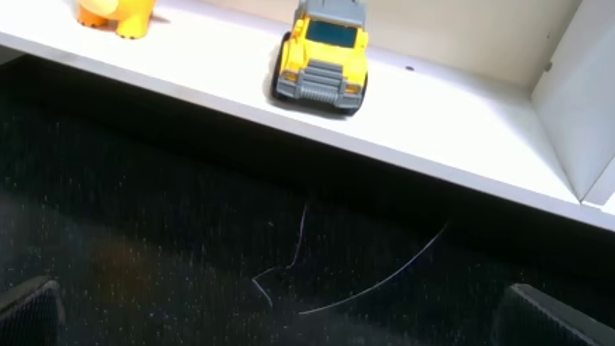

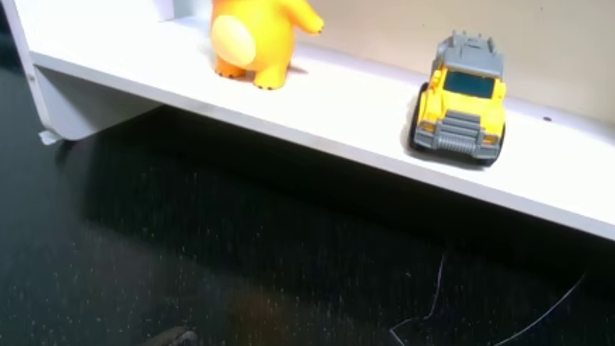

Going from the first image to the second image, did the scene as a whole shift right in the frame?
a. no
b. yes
b
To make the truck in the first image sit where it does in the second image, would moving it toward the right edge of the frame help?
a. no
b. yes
b
